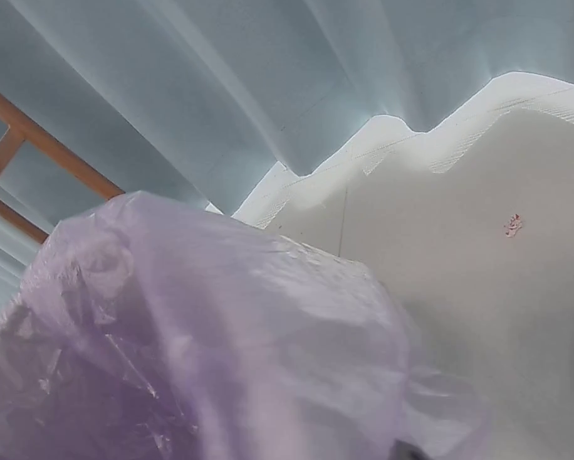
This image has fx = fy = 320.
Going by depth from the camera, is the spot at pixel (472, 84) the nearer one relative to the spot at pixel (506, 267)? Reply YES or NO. NO
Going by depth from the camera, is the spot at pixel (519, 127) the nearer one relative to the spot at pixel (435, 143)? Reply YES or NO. YES
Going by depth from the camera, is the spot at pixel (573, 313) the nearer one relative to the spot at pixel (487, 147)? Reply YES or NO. YES
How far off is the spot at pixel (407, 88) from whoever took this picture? about 38.7 cm
